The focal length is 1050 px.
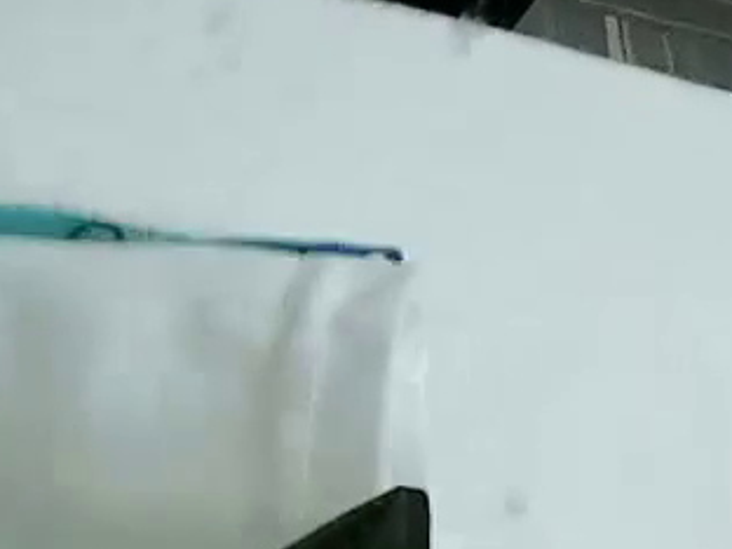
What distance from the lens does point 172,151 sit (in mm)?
290

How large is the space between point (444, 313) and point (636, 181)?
8.7 cm

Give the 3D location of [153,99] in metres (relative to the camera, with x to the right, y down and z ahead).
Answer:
(-0.055, -0.046, 0.295)

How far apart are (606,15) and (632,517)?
1.19 metres

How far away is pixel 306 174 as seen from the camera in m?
0.30

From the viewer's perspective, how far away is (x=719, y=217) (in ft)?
1.12

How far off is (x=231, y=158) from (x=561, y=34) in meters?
1.12

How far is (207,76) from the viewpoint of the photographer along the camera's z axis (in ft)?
0.99

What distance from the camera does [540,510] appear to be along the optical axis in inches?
10.92

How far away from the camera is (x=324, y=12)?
32.5 cm

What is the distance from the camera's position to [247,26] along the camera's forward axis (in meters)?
0.31

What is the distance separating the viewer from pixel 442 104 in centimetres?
32.5

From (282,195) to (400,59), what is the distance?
2.49 inches

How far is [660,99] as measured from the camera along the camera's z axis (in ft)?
1.17

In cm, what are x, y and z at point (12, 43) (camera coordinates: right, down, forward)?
(-8.8, -5.8, 28.9)

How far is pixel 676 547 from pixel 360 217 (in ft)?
0.42

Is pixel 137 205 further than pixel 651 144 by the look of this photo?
No

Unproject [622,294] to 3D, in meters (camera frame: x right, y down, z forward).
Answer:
(0.078, 0.006, 0.316)

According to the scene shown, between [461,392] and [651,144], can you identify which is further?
[651,144]

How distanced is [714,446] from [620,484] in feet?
0.12
